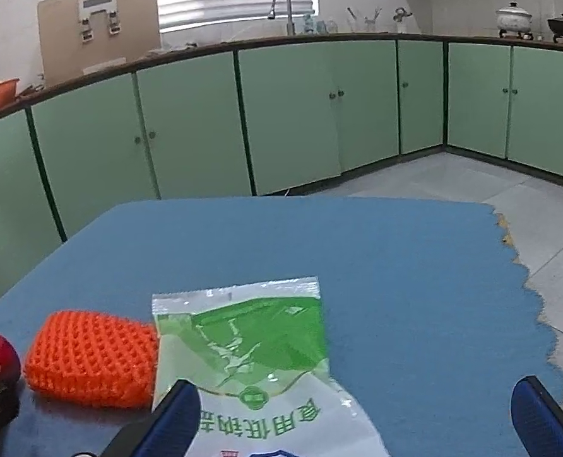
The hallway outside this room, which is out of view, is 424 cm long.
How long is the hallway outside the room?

424 cm

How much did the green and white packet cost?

Can't tell from the photo

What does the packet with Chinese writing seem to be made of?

Plastic

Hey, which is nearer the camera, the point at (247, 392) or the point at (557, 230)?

point at (247, 392)

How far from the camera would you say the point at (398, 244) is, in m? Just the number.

0.344

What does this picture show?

A kitchen with green cabinets along the walls and a blue-topped table in front, holding a green and white packet and an orange-red netted item.

